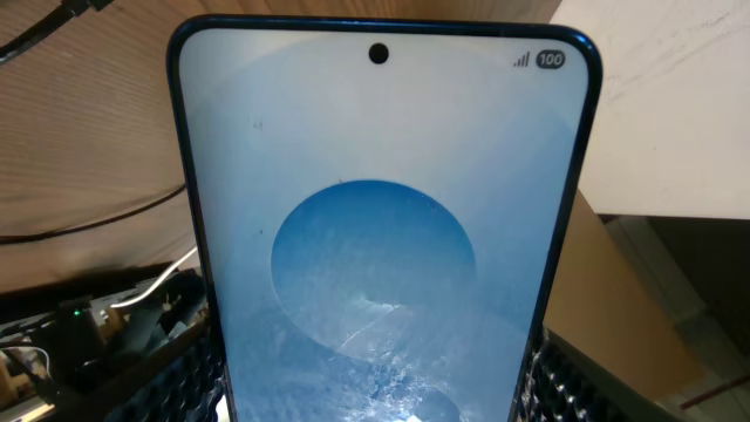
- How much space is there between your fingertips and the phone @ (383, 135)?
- About 2.1 inches.
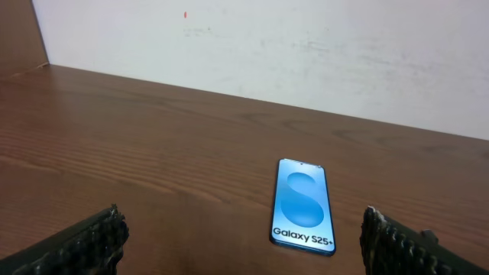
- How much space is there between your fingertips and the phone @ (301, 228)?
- About 8.8 inches.
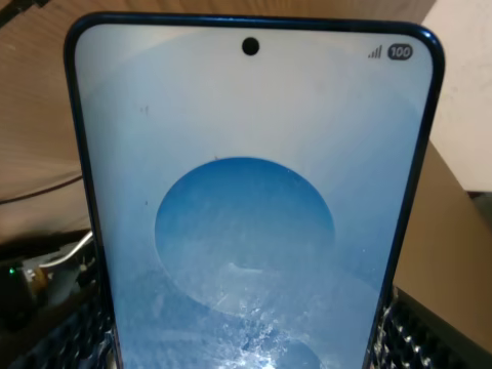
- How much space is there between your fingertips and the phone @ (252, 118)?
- About 2.1 inches.
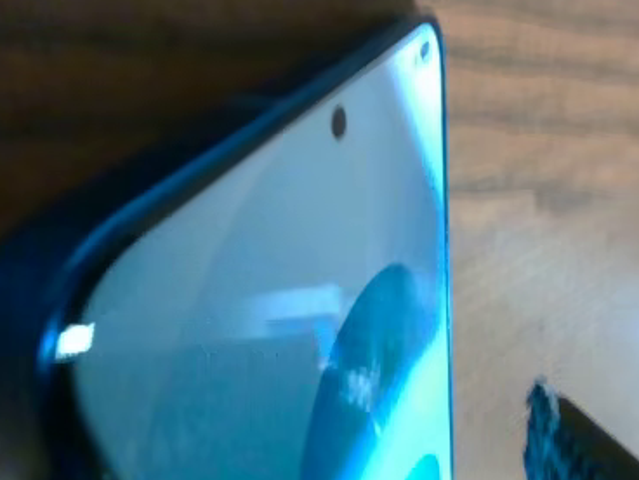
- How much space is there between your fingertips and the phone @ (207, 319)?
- About 1.8 inches.
